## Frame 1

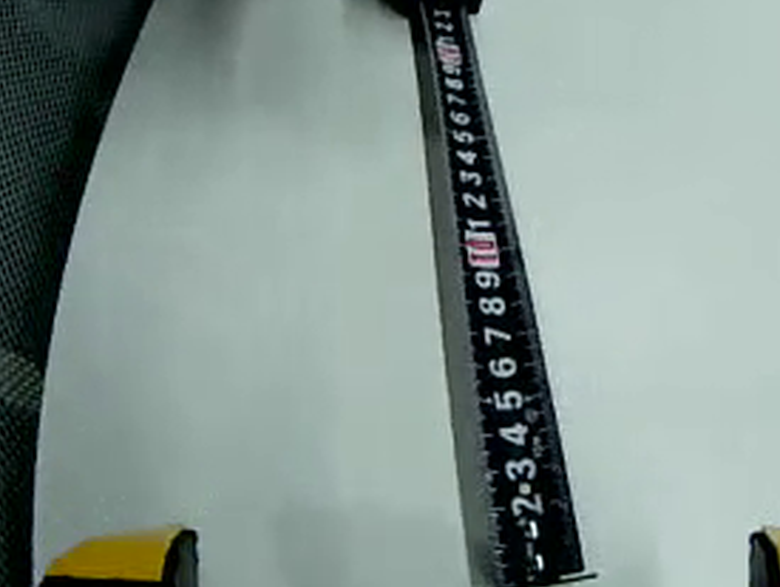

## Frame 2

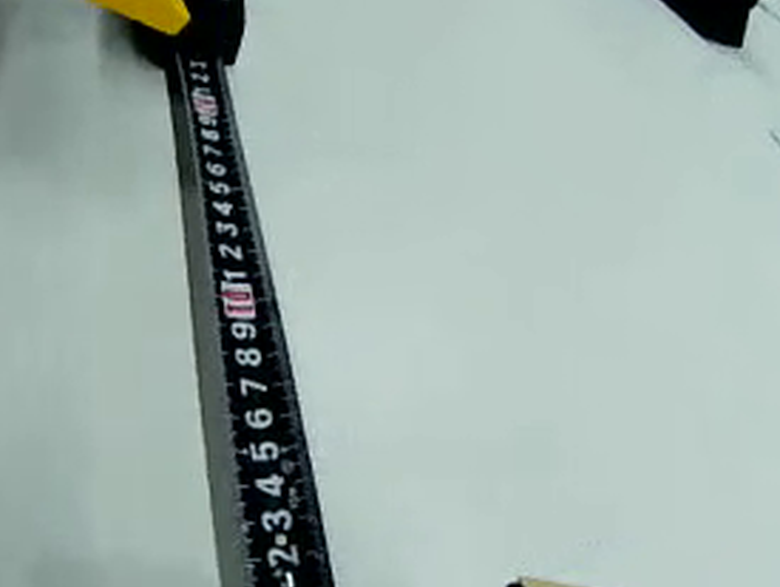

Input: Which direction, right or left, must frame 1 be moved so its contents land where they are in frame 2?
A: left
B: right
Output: A: left
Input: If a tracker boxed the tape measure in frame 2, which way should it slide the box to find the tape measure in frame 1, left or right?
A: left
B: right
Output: B: right
